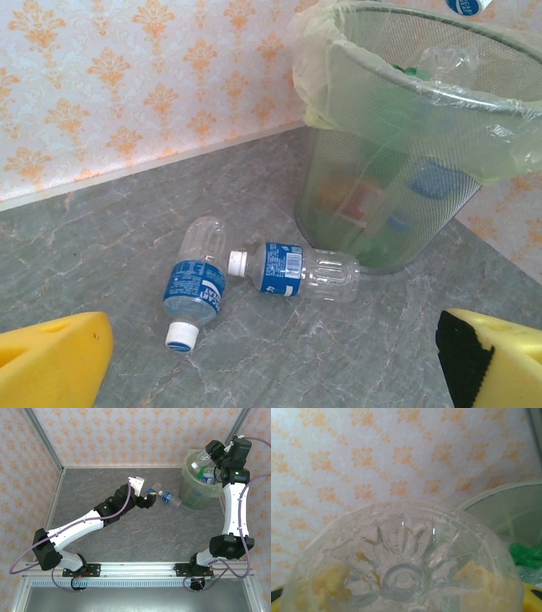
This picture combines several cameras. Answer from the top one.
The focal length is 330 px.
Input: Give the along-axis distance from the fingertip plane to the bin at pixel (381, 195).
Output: 11 inches.
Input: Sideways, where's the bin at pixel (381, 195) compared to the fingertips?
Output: 5 inches right.
